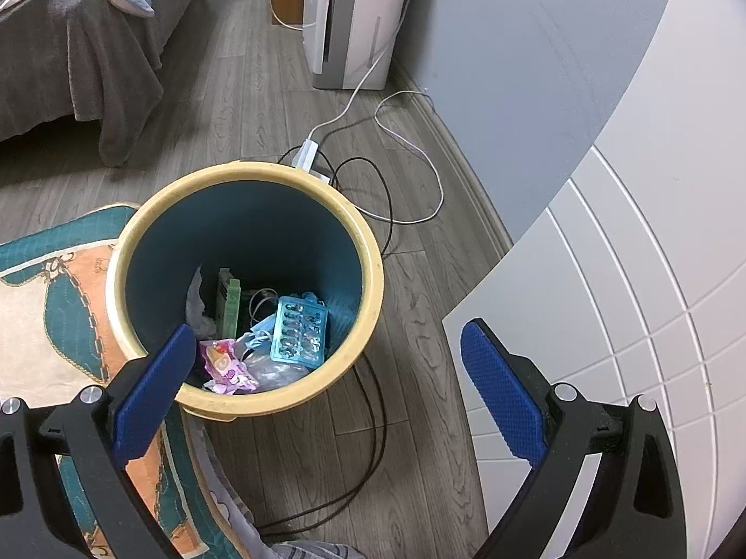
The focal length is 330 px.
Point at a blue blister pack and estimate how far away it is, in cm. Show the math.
Location: (300, 320)
Endpoints: (274, 328), (325, 336)
Size in pixels = sqrt((325 - 274)^2 + (336 - 328)^2) = 52 px
True size: about 6.7 cm
Depth = focal length * true size / size in pixels = 330 * 6.7 / 52 = 42.5 cm
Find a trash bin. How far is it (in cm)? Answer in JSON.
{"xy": [271, 223], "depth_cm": 39.1}
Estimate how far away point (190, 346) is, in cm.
10.1
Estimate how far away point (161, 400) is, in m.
0.077
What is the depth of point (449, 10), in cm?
62.4
